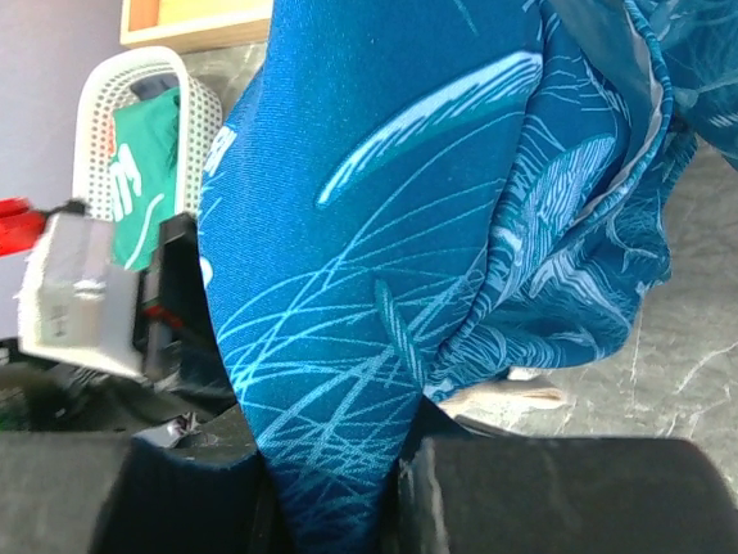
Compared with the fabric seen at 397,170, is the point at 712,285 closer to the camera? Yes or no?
No.
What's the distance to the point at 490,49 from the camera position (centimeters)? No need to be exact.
7 cm.
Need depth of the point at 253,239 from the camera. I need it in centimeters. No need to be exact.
7 cm.
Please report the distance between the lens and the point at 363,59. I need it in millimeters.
70 mm.
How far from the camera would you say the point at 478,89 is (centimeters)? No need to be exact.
7 cm.
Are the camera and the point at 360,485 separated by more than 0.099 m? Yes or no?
No.
